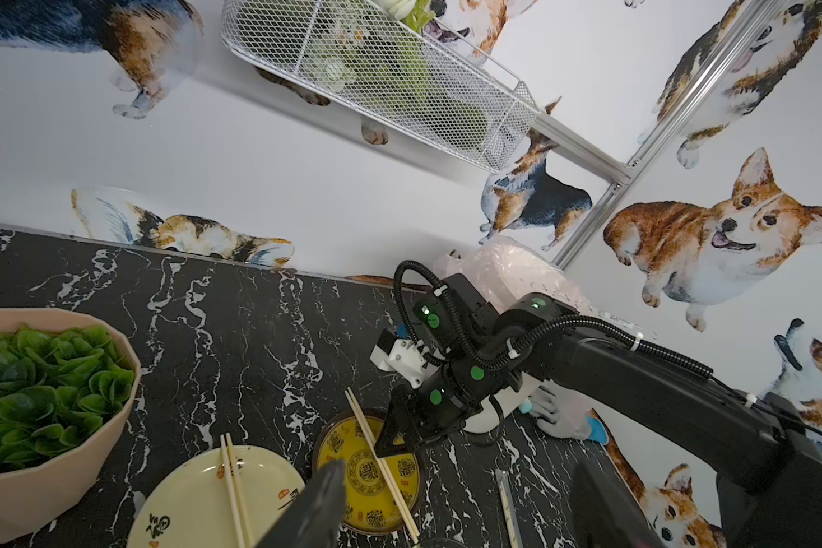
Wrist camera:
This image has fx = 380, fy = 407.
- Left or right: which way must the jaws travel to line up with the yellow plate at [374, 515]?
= left
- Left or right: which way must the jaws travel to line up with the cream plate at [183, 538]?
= left
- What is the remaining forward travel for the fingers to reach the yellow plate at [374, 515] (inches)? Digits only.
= 8.0
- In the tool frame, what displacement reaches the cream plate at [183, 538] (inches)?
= 9.7 left, 10.4 down, 5.3 forward
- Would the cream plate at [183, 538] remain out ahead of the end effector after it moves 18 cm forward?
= no
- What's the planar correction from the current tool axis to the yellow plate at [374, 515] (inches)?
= 4.0 left, 13.6 down
